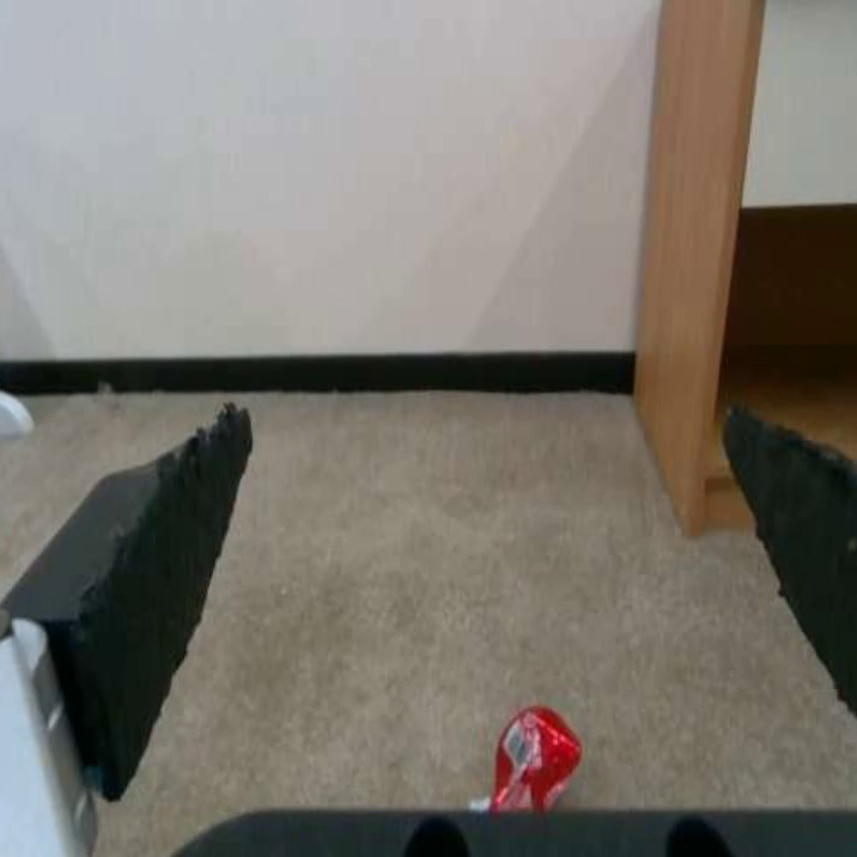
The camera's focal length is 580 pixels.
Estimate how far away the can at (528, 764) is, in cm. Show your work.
True size: about 5.7 cm
Edge pixels: (497, 752), (569, 781)
Apparent size = sqrt((569 - 497)^2 + (781 - 752)^2) = 78 px
Depth = focal length * true size / apparent size = 580 * 5.7 / 78 = 42.4 cm
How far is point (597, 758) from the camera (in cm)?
46.4
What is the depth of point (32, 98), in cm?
88.2
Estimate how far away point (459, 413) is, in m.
0.916
